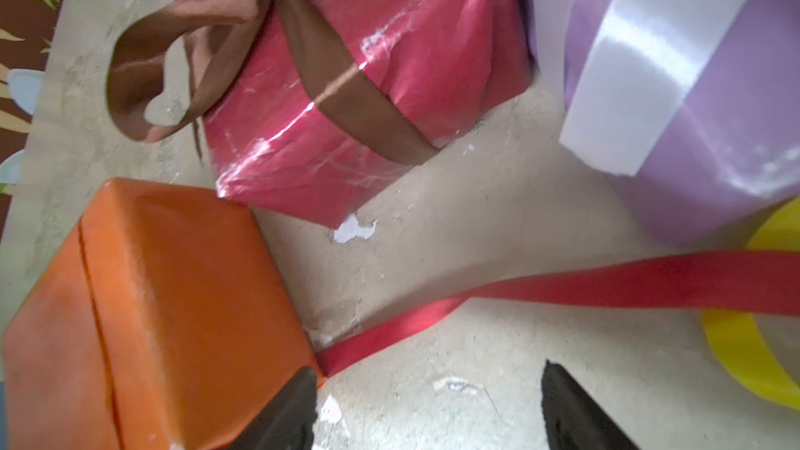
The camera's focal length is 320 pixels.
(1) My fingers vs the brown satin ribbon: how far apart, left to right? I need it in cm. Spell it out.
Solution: Left by nine centimetres
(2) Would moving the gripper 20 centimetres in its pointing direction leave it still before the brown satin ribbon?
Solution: No
